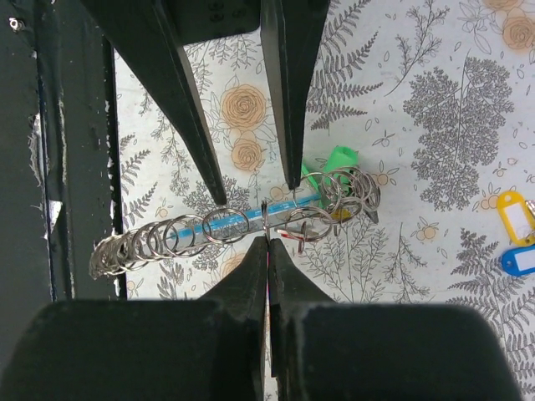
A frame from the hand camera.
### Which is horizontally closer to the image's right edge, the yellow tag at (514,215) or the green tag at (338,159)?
the yellow tag

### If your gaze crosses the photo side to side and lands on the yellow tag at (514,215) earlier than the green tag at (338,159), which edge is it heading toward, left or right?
left

